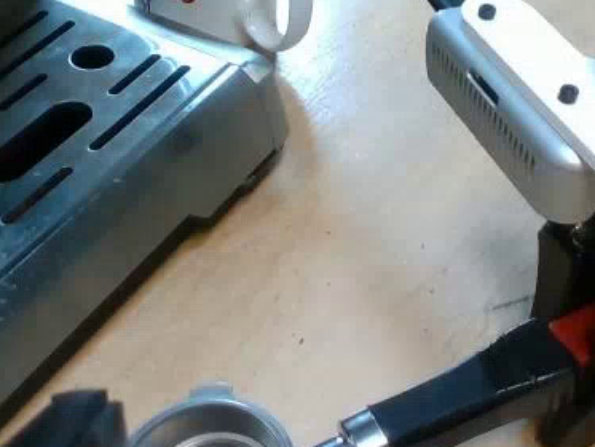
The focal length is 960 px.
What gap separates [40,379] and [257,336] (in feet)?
0.279

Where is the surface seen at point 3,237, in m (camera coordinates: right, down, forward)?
(-0.105, 0.005, 0.355)

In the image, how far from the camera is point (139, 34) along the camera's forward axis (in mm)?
447

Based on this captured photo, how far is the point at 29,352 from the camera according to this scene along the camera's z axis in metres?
0.347

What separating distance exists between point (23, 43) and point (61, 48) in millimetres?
18

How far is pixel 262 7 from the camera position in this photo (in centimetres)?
53.2

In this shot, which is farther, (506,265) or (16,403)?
(506,265)

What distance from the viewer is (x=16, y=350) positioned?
34.1cm

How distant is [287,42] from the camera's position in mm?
512

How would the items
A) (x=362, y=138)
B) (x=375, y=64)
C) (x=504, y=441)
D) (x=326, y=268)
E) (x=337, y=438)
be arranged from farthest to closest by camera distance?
1. (x=375, y=64)
2. (x=362, y=138)
3. (x=326, y=268)
4. (x=504, y=441)
5. (x=337, y=438)

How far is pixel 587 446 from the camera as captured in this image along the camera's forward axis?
0.355m

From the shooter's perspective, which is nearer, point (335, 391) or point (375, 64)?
point (335, 391)

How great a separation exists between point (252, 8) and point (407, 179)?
13.6 cm

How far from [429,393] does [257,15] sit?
10.80 inches

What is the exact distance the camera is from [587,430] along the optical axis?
342 millimetres

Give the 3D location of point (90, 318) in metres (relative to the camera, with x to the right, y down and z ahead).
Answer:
(-0.085, 0.039, 0.400)

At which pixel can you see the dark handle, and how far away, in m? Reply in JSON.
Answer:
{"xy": [464, 409], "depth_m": 0.314}

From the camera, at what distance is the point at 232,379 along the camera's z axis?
37.9 centimetres
